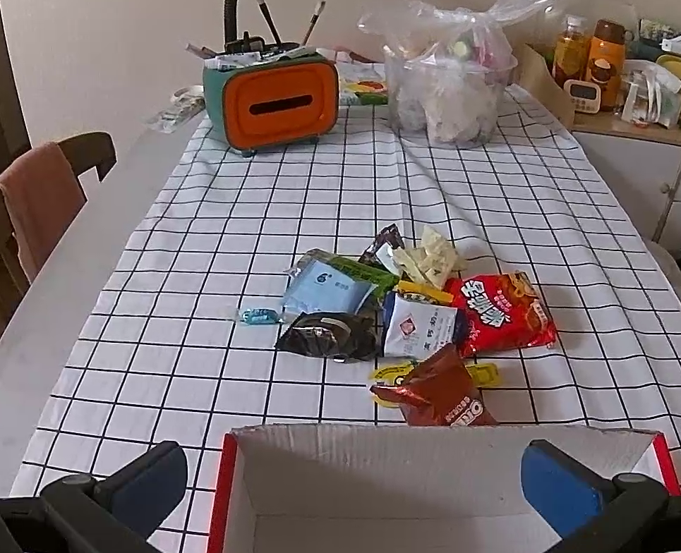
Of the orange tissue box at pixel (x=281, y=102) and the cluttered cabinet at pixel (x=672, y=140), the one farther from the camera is the cluttered cabinet.
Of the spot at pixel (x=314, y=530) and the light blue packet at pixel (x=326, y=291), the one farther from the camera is the light blue packet at pixel (x=326, y=291).
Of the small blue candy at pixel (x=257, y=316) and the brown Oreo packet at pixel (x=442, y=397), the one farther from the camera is the small blue candy.
